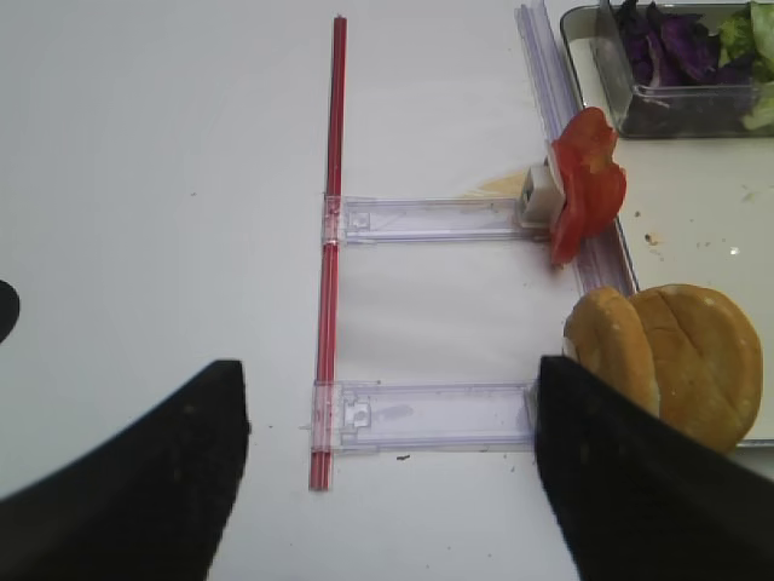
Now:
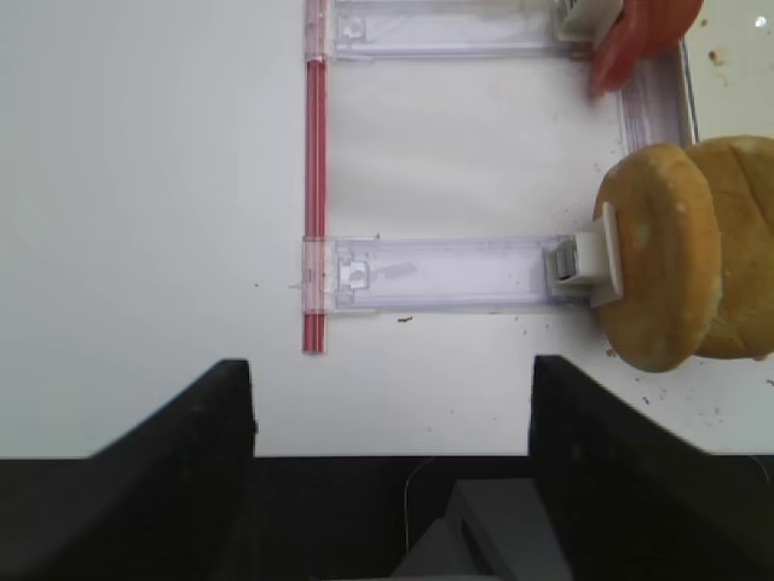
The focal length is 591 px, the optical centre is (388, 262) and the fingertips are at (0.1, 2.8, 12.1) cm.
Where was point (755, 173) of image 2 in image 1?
[679, 310]
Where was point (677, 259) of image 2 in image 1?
[619, 368]
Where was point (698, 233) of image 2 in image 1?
[631, 344]
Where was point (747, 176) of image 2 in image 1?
[674, 312]
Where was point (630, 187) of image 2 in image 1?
[583, 324]
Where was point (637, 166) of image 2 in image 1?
[584, 305]
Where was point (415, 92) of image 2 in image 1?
[410, 266]
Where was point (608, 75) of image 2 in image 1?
[560, 248]
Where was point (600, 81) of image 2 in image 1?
[555, 254]
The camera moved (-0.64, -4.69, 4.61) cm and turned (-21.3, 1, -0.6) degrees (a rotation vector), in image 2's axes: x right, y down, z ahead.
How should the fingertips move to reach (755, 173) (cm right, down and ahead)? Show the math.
Same point in image 1: (679, 310)
Lens distortion: small
Corrected for the turn = (679, 310) rotated by (21.3, -1, 0.6) degrees = (678, 89)
Shift in y = 89 − 173 = -84 px
Pixels from centre = 89 − 262 = -173 px
Depth = (focal length × move down − pixels from centre × move ahead) ÷ shift = (591 × (-4.69) − (-173) × 4.61) ÷ (-84) = (-2771.79 − (-797.53)) ÷ (-84) = -1974.26 ÷ (-84) = 23.5 cm
Right of the camera ≈ 14.4 cm
Down from the camera ≈ -3.5 cm
From the fingertips = (right, down, depth) − fingertips = (14.4, -3.5, 23.5) − (0.1, 2.8, 12.1) = (14.3, -6.3, 11.4) cm
Between the fingers? no
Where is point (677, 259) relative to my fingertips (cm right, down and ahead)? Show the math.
Same point in image 1: (619, 368)
Lens distortion: small
Corrected for the turn = (619, 368) rotated by (21.3, -1, 0.6) degrees = (608, 148)
Shift in y = 148 − 259 = -111 px
Pixels from centre = 148 − 262 = -114 px
Depth = (focal length × move down − pixels from centre × move ahead) ÷ shift = (591 × (-4.69) − (-114) × 4.61) ÷ (-111) = (-2771.79 − (-525.54)) ÷ (-111) = -2246.25 ÷ (-111) = 20.2 cm
Right of the camera = (x − centre x) × depth ÷ focal length = (677 − 388) × 20.2 ÷ 591 = 9.9 cm
Down from the camera = (y − centre y) × depth ÷ focal length = (259 − 262) × 20.2 ÷ 591 = -0.1 cm
From the fingertips = (right, down, depth) − fingertips = (9.9, -0.1, 20.2) − (0.1, 2.8, 12.1) = (9.8, -2.9, 8.1) cm
Between the fingers? no
